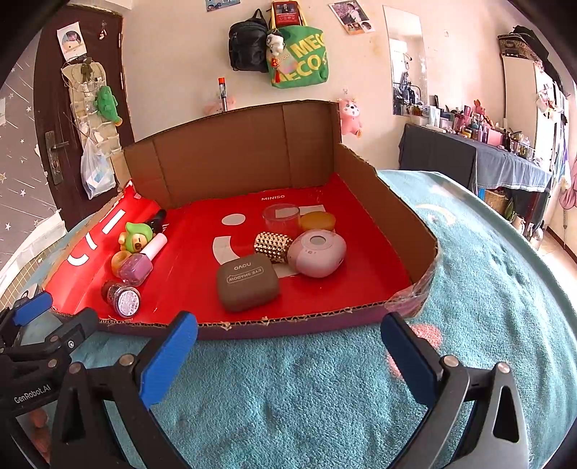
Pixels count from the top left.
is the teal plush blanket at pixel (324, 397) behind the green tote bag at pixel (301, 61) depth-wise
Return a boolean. false
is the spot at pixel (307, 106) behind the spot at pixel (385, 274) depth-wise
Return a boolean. true
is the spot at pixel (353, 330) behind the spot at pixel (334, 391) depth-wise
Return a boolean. true
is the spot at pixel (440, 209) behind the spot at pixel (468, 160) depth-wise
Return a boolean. false
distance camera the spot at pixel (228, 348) The depth is 0.14 m.
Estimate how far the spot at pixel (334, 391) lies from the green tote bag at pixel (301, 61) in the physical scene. Close to 1.27 m.
